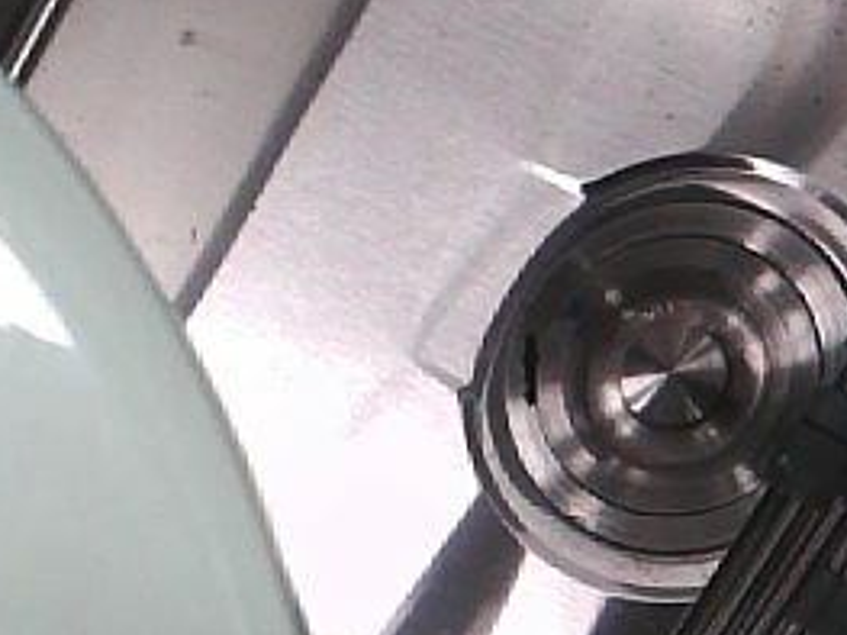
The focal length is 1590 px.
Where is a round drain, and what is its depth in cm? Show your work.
Pixel: (684, 311)
Opposite edges: (539, 553), (771, 166)
Apparent size = sqrt((771 - 539)**2 + (553 - 166)**2) = 451 px
True size ~ 13.6 cm
Distance = focal length * true size / apparent size = 1590 * 13.6 / 451 = 47.9 cm
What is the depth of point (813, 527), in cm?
27.7
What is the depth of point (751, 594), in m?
0.286
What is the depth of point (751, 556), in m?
0.286
